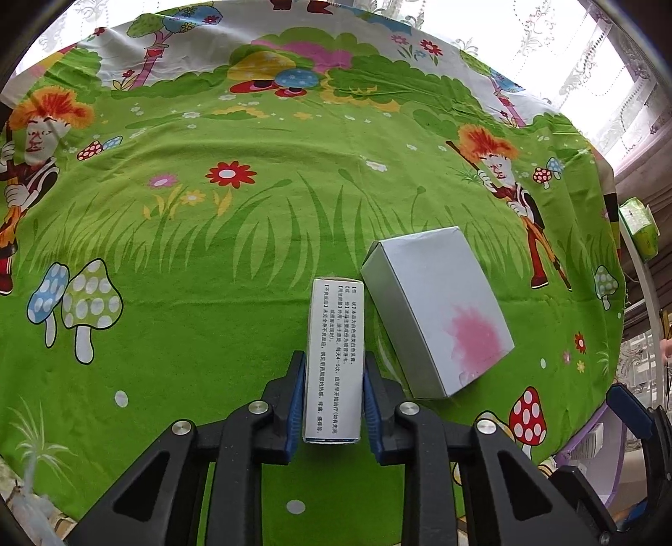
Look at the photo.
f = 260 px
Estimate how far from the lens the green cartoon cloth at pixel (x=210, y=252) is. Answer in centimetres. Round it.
15 centimetres
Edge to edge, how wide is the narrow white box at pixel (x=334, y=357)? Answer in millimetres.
24 millimetres
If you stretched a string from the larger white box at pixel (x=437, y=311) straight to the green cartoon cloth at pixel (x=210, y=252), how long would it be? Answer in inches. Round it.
5 inches
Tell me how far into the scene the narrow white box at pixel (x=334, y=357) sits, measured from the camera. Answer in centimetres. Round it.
11 centimetres
